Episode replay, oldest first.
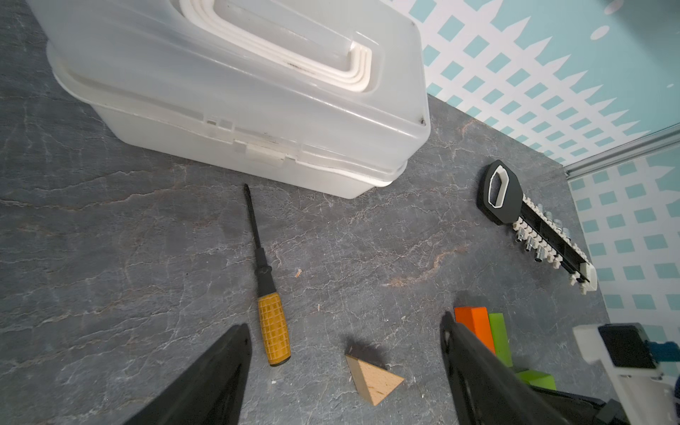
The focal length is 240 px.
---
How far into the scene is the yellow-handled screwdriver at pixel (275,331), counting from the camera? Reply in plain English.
Seen from the camera, the yellow-handled screwdriver at pixel (275,331) lies at a depth of 0.206 metres.

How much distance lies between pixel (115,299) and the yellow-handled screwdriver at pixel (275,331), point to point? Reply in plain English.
The real-world distance between pixel (115,299) and the yellow-handled screwdriver at pixel (275,331) is approximately 0.123 metres.

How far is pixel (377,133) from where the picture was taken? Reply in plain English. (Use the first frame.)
The distance from the camera to pixel (377,133) is 0.188 metres.

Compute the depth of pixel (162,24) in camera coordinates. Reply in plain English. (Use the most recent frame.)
Pixel (162,24) is at a depth of 0.126 metres.

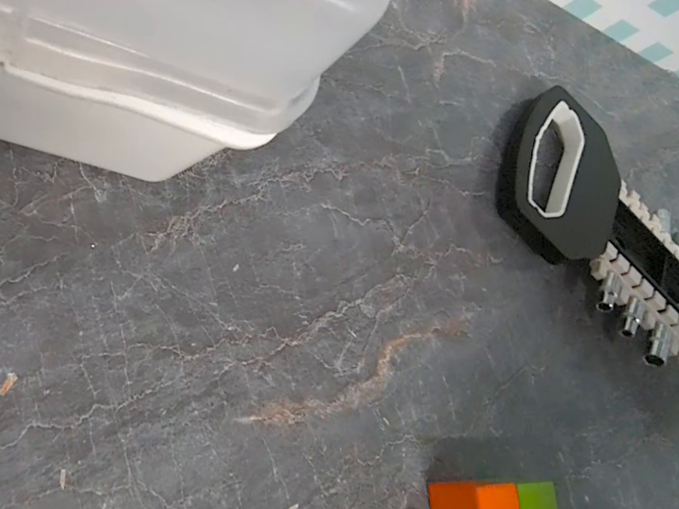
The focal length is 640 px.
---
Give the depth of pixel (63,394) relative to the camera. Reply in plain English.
The camera sees pixel (63,394) at a depth of 0.230 metres.

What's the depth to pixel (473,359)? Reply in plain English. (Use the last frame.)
From the lens, pixel (473,359) is about 0.415 metres away.

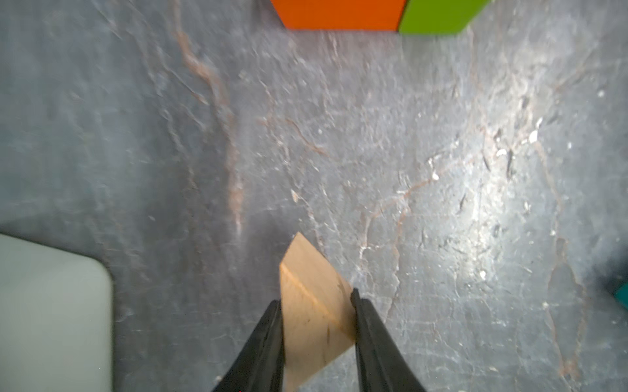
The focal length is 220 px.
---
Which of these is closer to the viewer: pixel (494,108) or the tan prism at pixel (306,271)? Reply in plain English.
Of pixel (494,108) and the tan prism at pixel (306,271), the lower depth value goes to the tan prism at pixel (306,271).

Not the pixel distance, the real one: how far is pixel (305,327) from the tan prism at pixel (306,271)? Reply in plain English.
Between pixel (305,327) and the tan prism at pixel (306,271), the distance is 0.018 metres.

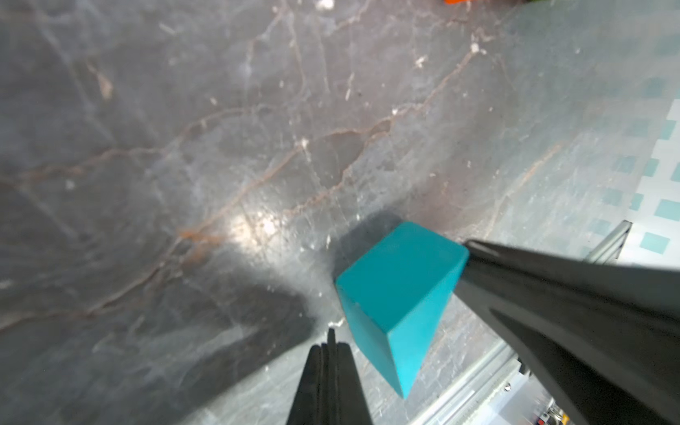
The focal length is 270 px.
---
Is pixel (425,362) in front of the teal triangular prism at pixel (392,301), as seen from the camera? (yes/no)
no

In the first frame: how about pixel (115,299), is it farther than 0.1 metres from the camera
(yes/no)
yes

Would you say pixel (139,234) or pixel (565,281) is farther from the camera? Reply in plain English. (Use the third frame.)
Checking pixel (139,234) against pixel (565,281), the farther from the camera turns out to be pixel (139,234).

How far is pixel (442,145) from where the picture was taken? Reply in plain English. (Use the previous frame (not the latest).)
From the lens, pixel (442,145) is about 0.117 metres away.

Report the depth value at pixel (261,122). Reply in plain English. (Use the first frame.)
The camera's distance to pixel (261,122) comes out to 0.174 metres.

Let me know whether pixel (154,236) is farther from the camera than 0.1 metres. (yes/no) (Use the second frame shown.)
yes

